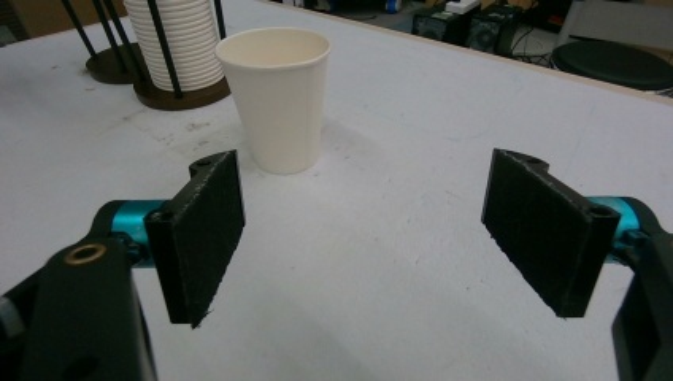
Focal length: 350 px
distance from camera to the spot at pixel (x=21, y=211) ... 0.241 meters
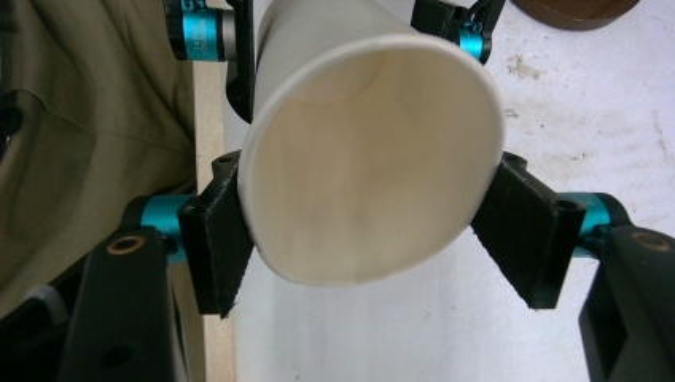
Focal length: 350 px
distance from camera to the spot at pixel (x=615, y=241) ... 0.067 meters
